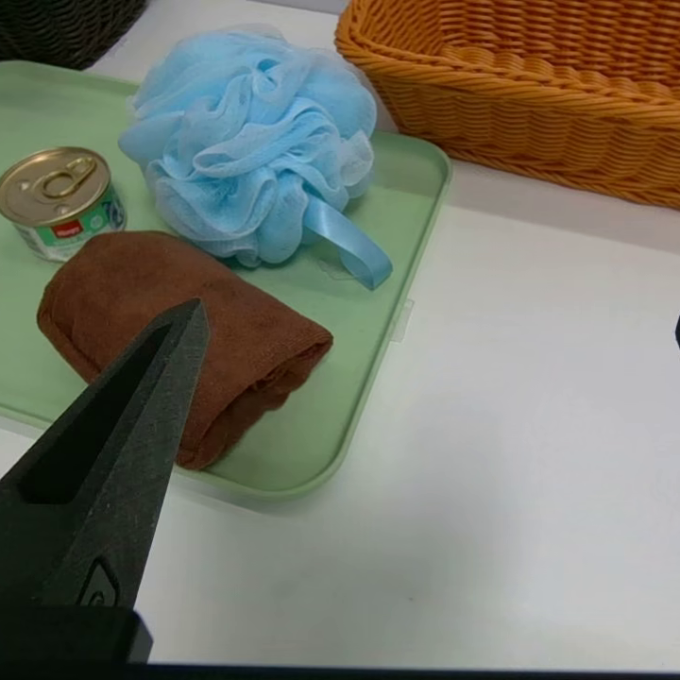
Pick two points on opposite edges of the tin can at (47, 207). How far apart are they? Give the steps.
True span: about 5.9 cm
Opposite edges: (14, 226), (109, 174)
Apparent span = sqrt((109 - 14)^2 + (226 - 174)^2) = 108 px
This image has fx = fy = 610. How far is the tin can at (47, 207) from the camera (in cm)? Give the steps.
Distance = focal length * true span / apparent span = 610 * 5.9 / 108 = 33.3 cm
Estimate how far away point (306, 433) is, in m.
0.303
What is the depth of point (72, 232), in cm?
34.8
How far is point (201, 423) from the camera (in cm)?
25.6
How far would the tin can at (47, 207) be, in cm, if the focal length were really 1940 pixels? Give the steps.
Distance = focal length * true span / apparent span = 1940 * 5.9 / 108 = 106.0 cm
